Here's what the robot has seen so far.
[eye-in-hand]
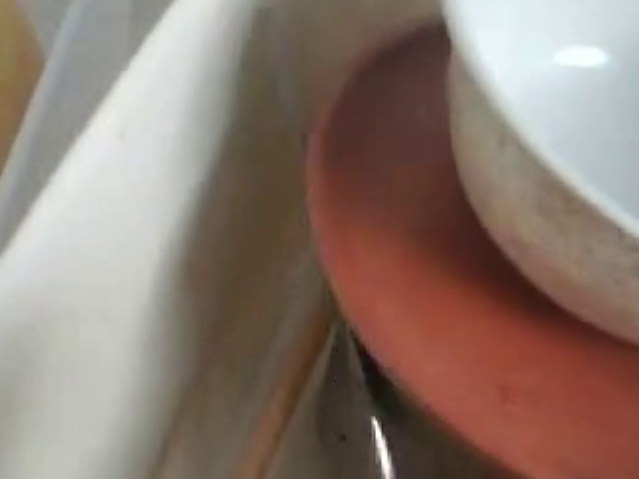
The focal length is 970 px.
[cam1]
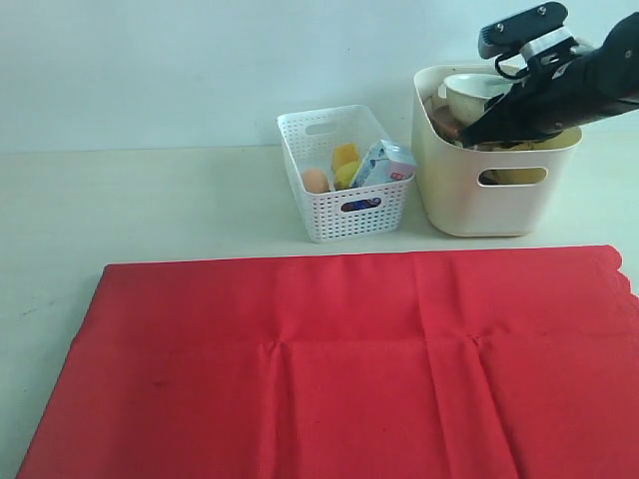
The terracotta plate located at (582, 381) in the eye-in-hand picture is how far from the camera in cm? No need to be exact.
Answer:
18
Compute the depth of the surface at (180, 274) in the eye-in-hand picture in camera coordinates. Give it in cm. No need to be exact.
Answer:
21
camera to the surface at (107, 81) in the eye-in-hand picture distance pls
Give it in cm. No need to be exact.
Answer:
31
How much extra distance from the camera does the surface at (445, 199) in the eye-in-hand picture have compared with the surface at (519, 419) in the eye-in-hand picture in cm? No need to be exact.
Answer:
4
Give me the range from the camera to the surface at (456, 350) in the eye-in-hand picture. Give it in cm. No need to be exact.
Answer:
17
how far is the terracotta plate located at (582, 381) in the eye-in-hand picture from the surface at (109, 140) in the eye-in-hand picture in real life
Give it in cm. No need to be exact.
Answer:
10
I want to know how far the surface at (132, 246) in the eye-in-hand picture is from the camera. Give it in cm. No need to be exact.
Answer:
18
